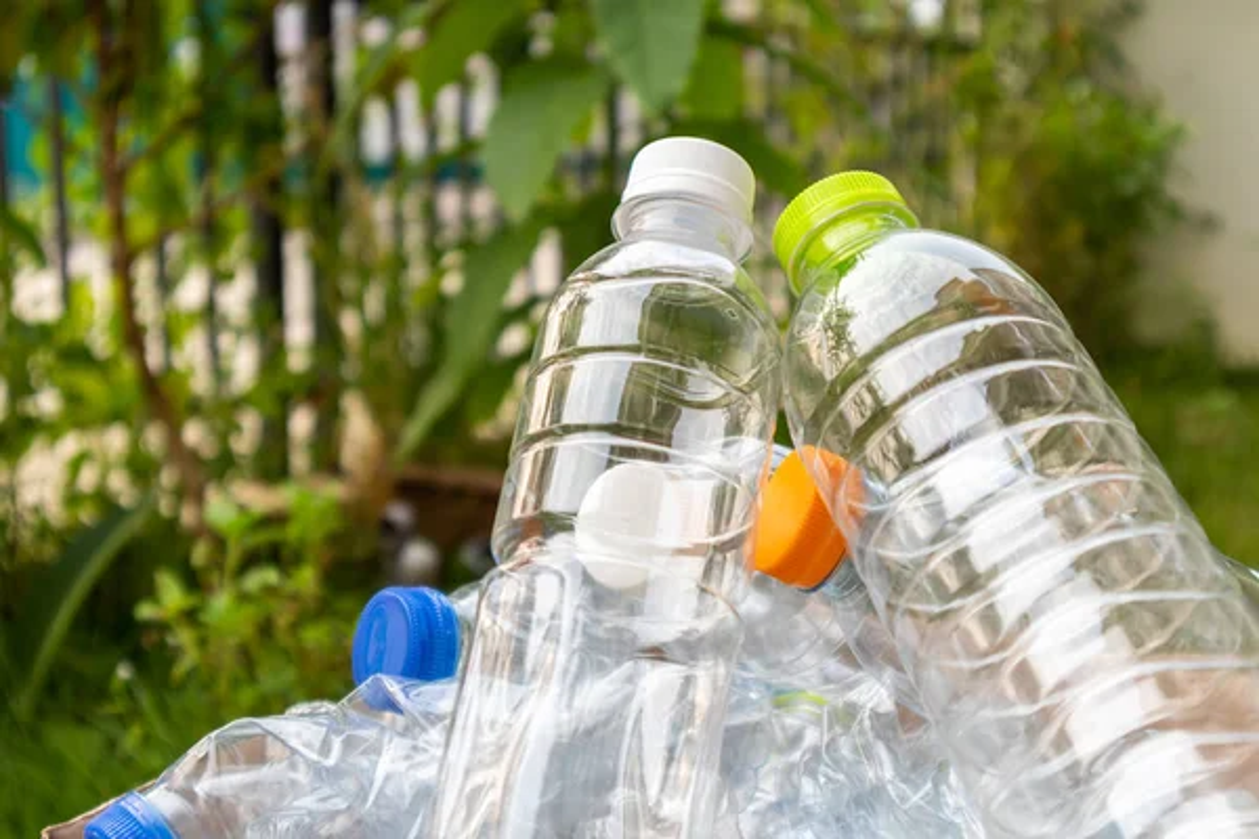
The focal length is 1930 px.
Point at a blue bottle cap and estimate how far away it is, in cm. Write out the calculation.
Pixel: (408, 636)
Endpoints: (355, 644), (458, 626)
Size in pixels = sqrt((458 - 355)**2 + (644 - 626)**2) = 105 px
True size ~ 2.5 cm
Distance = focal length * true size / size in pixels = 1930 * 2.5 / 105 = 46.0 cm
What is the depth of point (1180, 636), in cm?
44.3
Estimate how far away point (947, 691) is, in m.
0.453
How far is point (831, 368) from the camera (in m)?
0.503
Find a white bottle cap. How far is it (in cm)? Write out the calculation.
Pixel: (693, 175)
Endpoints: (630, 164), (754, 185)
Size in pixels = sqrt((754 - 630)**2 + (185 - 164)**2) = 126 px
True size ~ 2.9 cm
Distance = focal length * true size / size in pixels = 1930 * 2.9 / 126 = 44.4 cm
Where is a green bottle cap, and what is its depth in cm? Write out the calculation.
Pixel: (829, 208)
Endpoints: (775, 240), (886, 179)
Size in pixels = sqrt((886 - 775)**2 + (240 - 179)**2) = 127 px
True size ~ 3.1 cm
Distance = focal length * true size / size in pixels = 1930 * 3.1 / 127 = 47.1 cm
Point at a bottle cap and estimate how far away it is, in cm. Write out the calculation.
Pixel: (798, 527)
Endpoints: (796, 586), (798, 454)
Size in pixels = sqrt((798 - 796)**2 + (586 - 454)**2) = 132 px
True size ~ 3.1 cm
Distance = focal length * true size / size in pixels = 1930 * 3.1 / 132 = 45.3 cm
